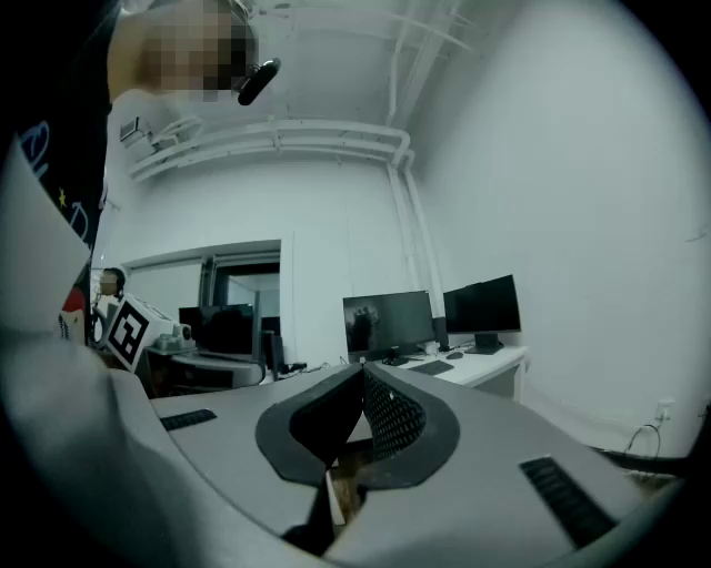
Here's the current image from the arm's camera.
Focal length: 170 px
Give the depth of the keyboard near column 433, row 367 relative to the camera. Round it.
Answer:
0.79 metres
What's the depth to the point at column 407, row 357? Round it.
Answer:
1.06 metres
Find the distance between the point at column 428, row 371 and the camera. Round it.
Answer:
0.76 metres
What's the as-the-crow-flies distance from the keyboard near column 433, row 367 to the point at column 428, row 371? Round it.
Answer:
0.06 metres
What distance separates the point at column 279, row 134 from the point at column 246, row 247? Round it.
Answer:
1.17 metres
How far is the point at column 229, row 193 to the point at column 486, row 224? Round it.
Answer:
2.36 metres
I'd like the distance from the camera to the point at column 486, row 224. Round it.
Answer:
1.08 metres
Distance, the point at column 407, row 357 to the point at column 460, row 229? Round it.
Answer:
1.17 metres
